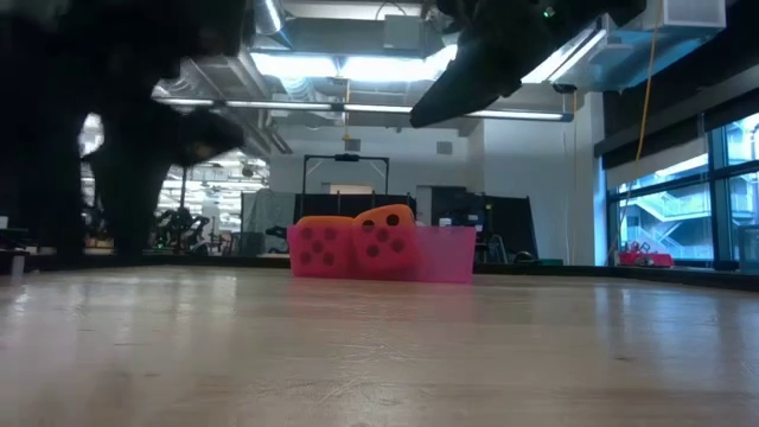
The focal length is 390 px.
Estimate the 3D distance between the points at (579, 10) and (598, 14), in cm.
2.5
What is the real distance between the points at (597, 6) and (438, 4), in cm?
13.4
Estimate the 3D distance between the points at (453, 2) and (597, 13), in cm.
12.1
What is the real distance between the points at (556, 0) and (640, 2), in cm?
7.3
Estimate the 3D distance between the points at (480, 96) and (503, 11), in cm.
6.8
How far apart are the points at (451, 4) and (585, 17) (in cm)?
11.4
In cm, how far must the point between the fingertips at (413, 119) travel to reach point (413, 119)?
2.3
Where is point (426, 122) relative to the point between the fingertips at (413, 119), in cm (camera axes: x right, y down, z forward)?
1.5, -0.2, 2.2
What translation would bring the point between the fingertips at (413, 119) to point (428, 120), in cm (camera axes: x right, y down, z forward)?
1.7, -0.4, 2.2
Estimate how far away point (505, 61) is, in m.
0.29
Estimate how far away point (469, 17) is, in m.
0.35
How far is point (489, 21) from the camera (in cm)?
32.1
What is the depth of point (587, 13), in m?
0.32
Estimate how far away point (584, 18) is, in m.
0.33
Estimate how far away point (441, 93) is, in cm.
32.1
